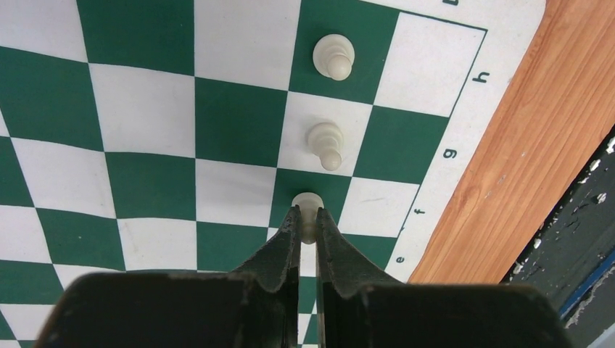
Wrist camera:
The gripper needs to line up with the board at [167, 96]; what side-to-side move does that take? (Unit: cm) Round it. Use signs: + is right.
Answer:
-6
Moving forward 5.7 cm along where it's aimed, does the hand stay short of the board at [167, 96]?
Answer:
no
